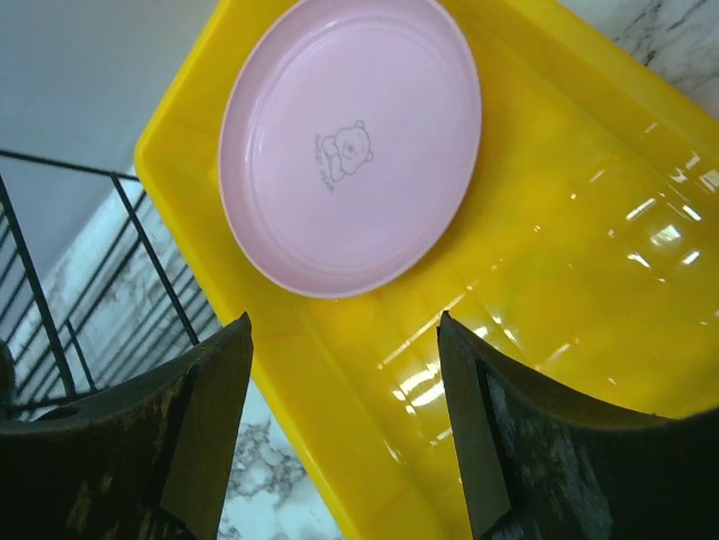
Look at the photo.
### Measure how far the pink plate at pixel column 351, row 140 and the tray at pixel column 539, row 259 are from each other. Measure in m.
0.147 meters

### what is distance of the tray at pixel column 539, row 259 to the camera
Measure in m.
0.243 meters

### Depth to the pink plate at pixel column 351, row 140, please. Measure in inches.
11.9 inches

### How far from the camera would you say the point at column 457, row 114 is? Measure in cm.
25.4 centimeters

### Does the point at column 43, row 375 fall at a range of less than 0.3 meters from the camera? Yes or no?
No

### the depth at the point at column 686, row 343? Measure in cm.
20.8 centimeters

